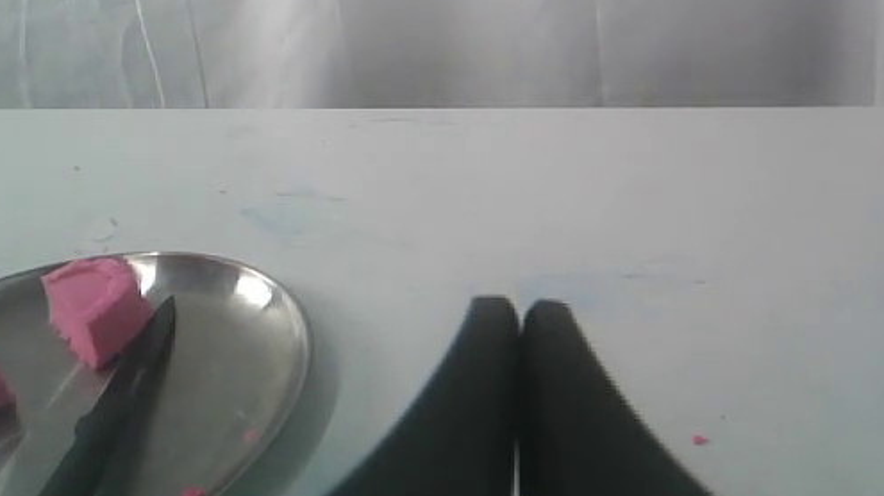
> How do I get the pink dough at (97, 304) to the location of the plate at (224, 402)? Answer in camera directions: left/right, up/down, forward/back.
Right by 7.3 cm, down by 3.6 cm, back by 3.7 cm
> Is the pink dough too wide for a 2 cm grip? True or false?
True
